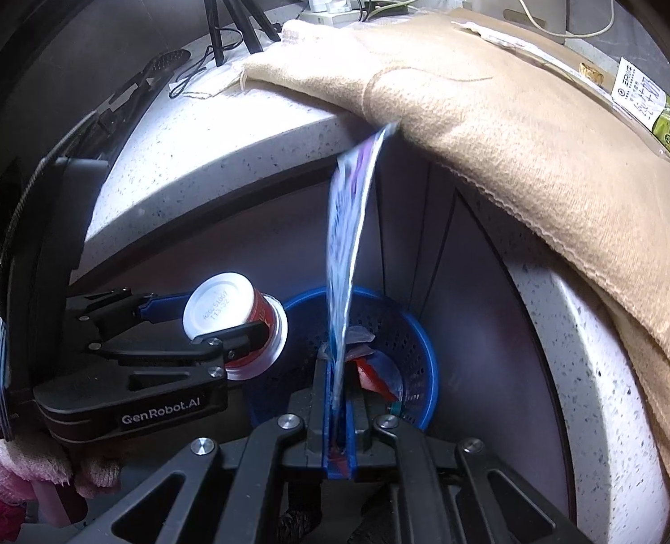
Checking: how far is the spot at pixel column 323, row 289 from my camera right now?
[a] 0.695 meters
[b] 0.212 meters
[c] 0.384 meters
c
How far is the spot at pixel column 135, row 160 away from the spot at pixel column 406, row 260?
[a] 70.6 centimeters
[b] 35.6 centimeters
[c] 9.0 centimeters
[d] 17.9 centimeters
b
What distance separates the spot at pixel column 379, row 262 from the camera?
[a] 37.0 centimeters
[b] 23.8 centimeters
a
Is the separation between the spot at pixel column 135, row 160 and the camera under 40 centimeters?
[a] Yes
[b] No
a
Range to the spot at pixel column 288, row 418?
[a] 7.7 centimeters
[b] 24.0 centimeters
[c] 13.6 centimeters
a
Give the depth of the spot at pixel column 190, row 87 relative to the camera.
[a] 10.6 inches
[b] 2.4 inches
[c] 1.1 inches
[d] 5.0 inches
a
